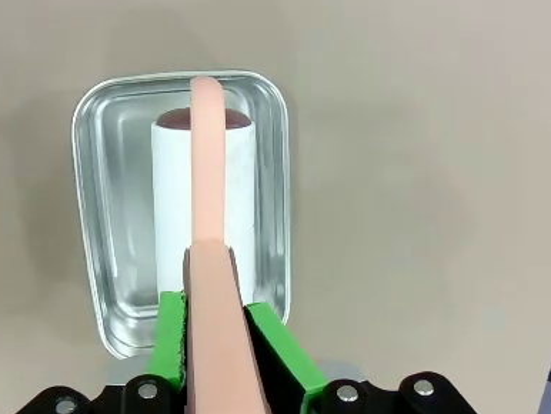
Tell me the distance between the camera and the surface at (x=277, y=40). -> About 349 millimetres.
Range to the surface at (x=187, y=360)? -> About 123 millimetres.
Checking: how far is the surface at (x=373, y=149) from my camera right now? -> About 392 millimetres.
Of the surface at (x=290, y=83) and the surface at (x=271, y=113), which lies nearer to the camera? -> The surface at (x=271, y=113).
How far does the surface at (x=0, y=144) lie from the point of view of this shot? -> About 311 millimetres.
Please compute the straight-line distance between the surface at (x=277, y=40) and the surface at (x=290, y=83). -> About 32 millimetres.
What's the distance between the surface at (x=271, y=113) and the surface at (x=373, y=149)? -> About 115 millimetres.
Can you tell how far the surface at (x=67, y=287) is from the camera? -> About 350 millimetres.
